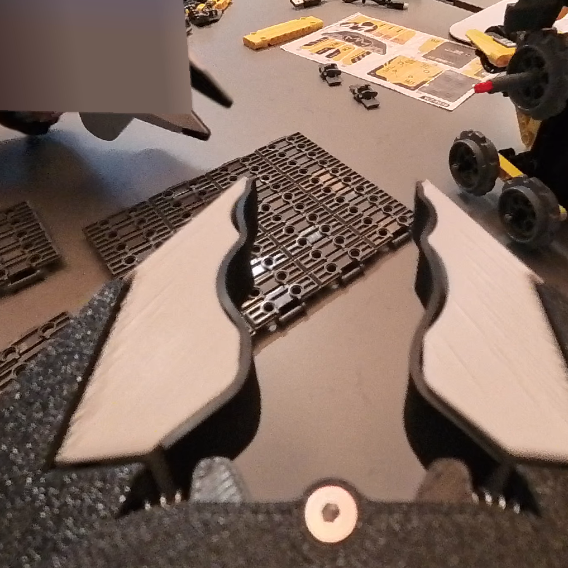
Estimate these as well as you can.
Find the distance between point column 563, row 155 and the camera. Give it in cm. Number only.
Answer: 21.8
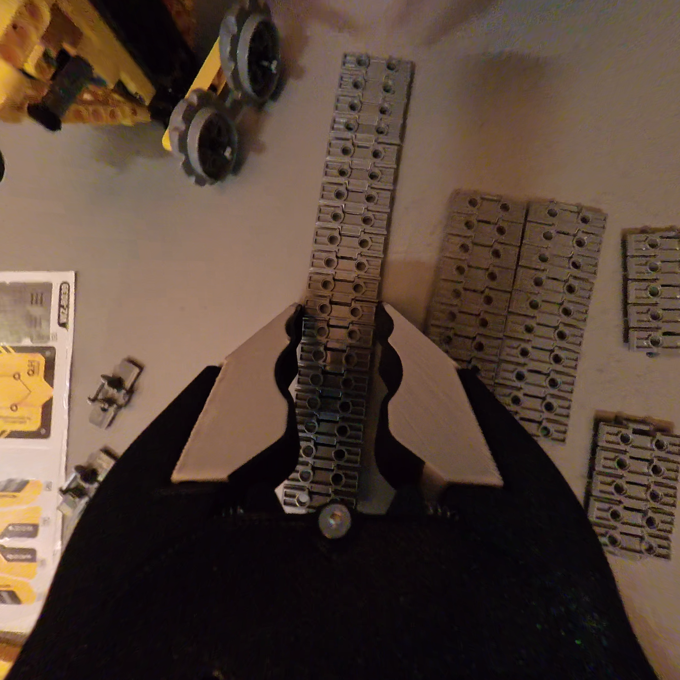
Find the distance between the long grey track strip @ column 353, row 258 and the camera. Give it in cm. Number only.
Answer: 15.2
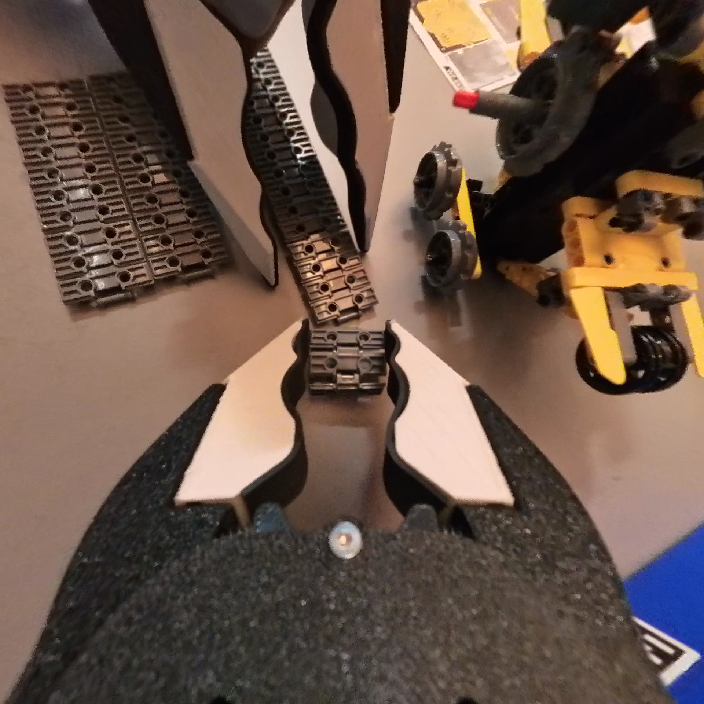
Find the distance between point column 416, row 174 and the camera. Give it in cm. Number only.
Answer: 18.2
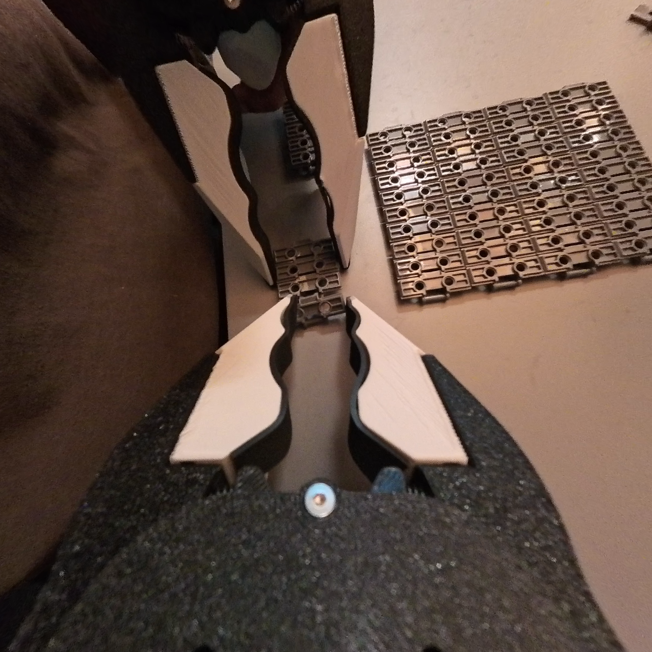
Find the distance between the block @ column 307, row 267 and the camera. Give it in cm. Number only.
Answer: 16.6
